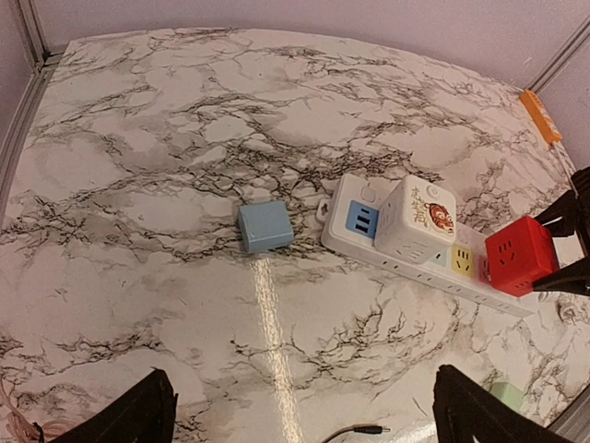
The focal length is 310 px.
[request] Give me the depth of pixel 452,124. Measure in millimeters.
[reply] 469 mm.
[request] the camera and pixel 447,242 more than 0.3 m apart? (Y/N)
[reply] N.
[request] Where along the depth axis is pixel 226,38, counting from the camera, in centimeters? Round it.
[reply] 43 cm.
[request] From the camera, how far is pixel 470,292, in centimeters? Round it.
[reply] 30 cm.
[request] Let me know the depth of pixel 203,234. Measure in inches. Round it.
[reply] 11 in.
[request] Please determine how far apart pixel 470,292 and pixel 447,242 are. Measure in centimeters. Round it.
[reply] 11 cm.
